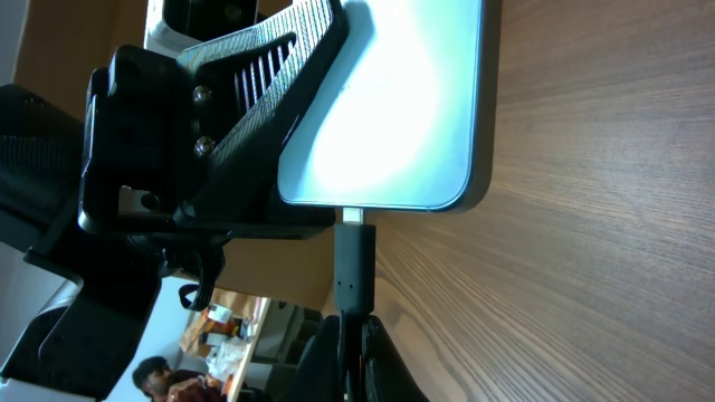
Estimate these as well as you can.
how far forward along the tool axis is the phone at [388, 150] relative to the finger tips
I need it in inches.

0.3

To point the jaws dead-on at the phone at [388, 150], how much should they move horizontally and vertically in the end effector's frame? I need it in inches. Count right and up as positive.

(0.3, 1.8)

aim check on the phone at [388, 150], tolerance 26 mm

No

